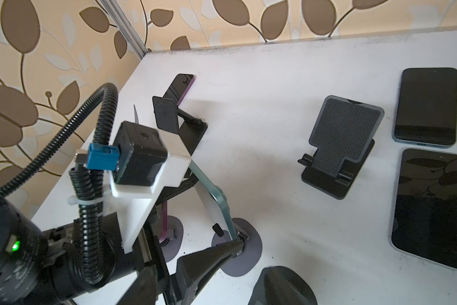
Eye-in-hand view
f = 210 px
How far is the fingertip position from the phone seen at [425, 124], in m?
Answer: 0.423 m
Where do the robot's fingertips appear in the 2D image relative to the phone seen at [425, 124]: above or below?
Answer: below
